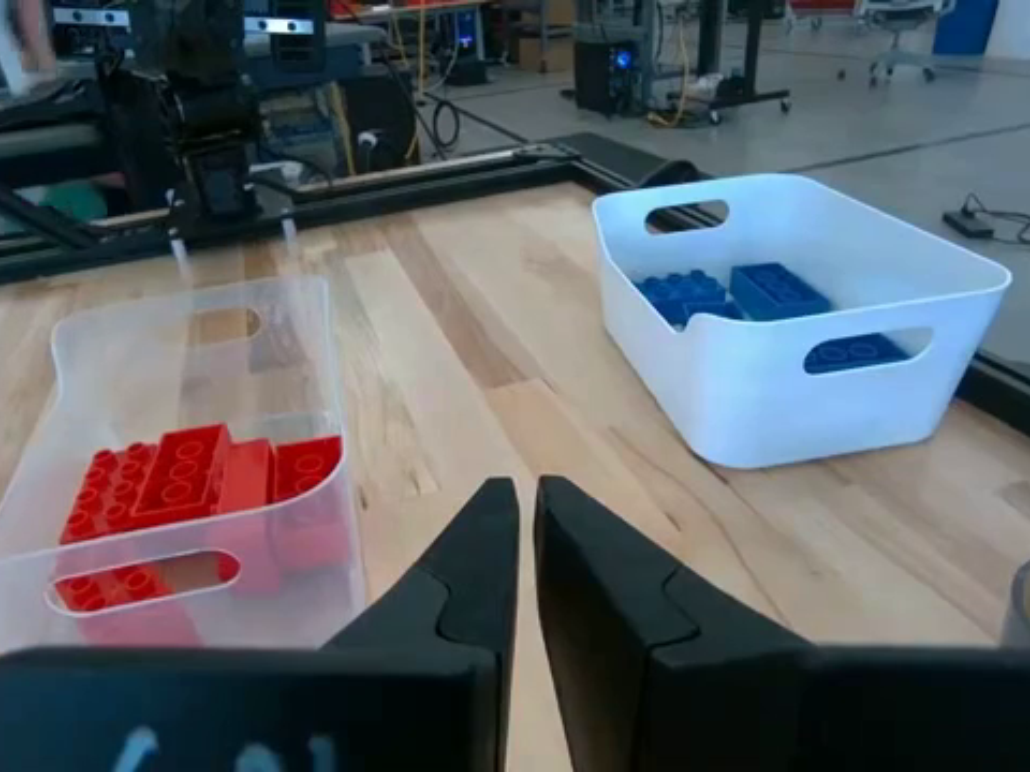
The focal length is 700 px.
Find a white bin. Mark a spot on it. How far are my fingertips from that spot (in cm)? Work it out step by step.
Where the fingertips would meet: at (526, 504), depth ≈ 10.9 cm
White bin: at (758, 414), depth ≈ 30.7 cm
Ahead = object depth - fingertip depth = 30.7 - 10.9 = 19.8 cm
Right of the fingertips ≈ 12.3 cm
Down from the fingertips ≈ -0.6 cm
Total distance = √(ahead² + right² + down²) = √(19.8² + 12.3² + (-0.6)²) = 23.3 cm
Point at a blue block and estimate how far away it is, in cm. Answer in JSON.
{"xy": [773, 292], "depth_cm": 41.6}
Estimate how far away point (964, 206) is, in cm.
299.4
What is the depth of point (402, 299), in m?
0.53
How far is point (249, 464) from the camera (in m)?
0.30
